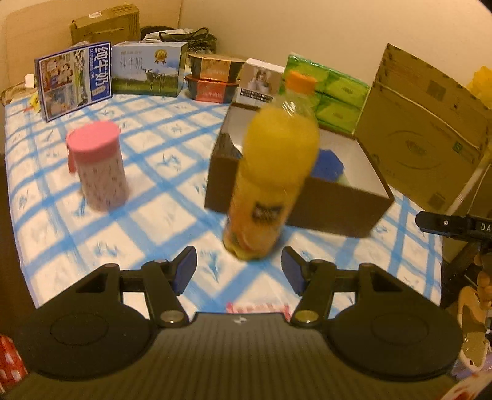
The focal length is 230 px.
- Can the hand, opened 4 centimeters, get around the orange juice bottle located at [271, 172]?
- no
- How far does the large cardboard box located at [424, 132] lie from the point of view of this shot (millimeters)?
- 473 millimeters
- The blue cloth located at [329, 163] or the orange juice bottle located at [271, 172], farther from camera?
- the blue cloth
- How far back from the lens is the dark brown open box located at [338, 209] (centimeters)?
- 38 centimeters
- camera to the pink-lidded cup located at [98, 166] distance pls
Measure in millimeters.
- 299 millimeters
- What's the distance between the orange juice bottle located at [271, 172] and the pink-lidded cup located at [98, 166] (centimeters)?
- 25 centimeters
